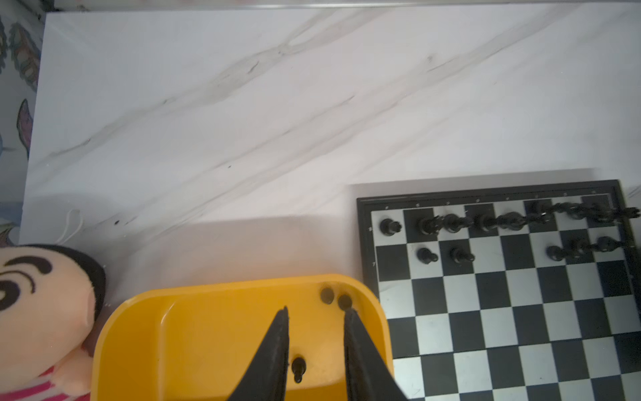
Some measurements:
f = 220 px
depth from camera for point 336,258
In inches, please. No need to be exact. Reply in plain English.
The estimated depth of point 336,258 from the camera is 10 inches.
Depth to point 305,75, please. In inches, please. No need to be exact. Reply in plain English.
Point 305,75 sits 12 inches from the camera.
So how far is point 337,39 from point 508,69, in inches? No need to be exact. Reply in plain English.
distance from point 337,39 to point 508,69 is roughly 9 inches
